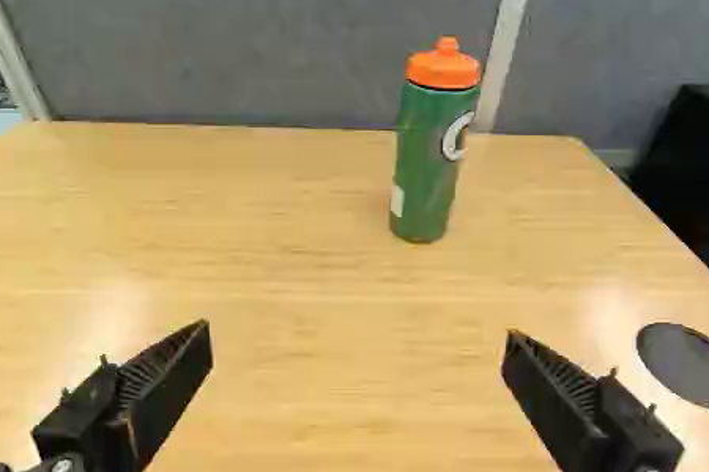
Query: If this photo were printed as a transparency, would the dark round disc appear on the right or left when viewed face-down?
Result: Left
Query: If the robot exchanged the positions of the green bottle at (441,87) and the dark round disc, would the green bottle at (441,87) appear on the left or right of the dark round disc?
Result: Right
